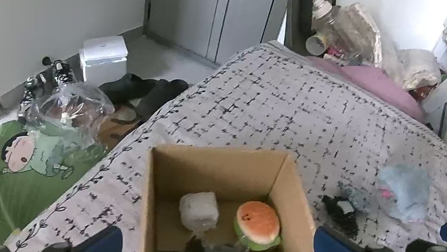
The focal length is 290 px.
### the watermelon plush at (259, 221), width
Looks like 5.2 centimeters.

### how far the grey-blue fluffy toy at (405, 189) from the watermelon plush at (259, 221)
They're about 23.7 centimeters apart.

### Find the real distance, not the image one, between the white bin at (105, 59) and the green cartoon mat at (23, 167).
Around 56.6 centimeters, point to point.

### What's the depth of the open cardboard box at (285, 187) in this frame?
It's roughly 31.6 centimeters from the lens.

